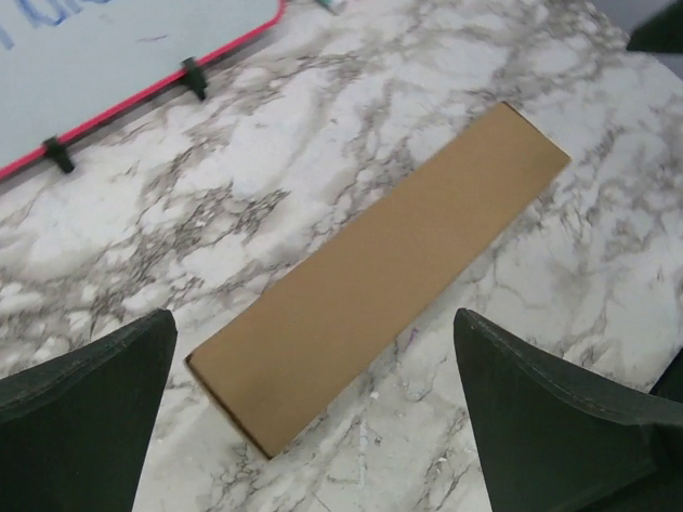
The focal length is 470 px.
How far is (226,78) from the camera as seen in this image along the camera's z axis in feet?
1.663

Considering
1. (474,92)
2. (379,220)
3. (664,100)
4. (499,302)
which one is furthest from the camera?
(664,100)

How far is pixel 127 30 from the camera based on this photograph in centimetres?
42.4

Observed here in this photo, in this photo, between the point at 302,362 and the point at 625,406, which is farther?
the point at 302,362

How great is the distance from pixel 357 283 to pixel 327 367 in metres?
0.045

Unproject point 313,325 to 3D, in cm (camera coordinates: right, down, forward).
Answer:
(-1.4, 3.4, 22.9)

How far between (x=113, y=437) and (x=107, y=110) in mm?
407

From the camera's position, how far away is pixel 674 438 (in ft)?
0.179

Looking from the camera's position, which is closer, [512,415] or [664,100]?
[512,415]

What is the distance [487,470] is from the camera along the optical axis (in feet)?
0.390

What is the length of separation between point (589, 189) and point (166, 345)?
1.748ft

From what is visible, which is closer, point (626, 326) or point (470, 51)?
point (626, 326)

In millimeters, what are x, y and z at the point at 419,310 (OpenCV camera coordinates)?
(40, 28, 240)

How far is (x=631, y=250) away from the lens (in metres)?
0.518

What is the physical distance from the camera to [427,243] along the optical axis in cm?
25.7

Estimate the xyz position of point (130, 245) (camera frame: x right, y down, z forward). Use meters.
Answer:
(-0.189, -0.010, 0.416)

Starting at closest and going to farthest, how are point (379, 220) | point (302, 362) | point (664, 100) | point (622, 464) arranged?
point (622, 464) → point (302, 362) → point (379, 220) → point (664, 100)

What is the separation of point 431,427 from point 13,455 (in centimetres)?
37.3

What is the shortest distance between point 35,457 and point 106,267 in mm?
361

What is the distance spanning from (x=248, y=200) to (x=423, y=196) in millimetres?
231

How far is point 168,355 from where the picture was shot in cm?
14.3

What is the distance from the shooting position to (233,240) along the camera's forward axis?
0.435m

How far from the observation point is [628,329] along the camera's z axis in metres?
0.477
